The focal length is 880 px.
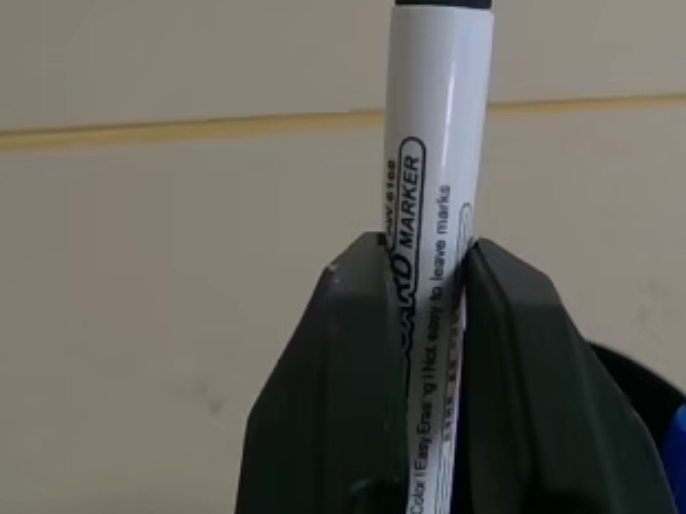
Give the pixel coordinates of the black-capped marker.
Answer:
[433, 263]

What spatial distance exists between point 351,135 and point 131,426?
19.5 cm

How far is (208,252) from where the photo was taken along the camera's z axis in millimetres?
379

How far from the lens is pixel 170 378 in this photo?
1.072 feet

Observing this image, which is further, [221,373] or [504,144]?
[504,144]

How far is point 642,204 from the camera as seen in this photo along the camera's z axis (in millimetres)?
387

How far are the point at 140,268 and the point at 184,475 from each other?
0.359 feet

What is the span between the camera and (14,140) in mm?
452

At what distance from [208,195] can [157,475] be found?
0.153m

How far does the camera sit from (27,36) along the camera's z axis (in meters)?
0.538

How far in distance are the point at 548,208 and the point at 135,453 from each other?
204mm

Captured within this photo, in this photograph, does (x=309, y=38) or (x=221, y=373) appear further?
(x=309, y=38)

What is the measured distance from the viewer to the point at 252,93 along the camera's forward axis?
47.3 centimetres

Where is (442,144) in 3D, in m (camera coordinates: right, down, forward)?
(0.014, -0.016, 0.121)

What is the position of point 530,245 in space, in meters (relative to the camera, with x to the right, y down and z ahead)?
(0.079, -0.005, 0.369)

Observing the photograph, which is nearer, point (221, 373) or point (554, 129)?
point (221, 373)

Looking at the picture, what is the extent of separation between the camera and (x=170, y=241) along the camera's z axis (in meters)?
0.385

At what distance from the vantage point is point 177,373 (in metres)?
0.329
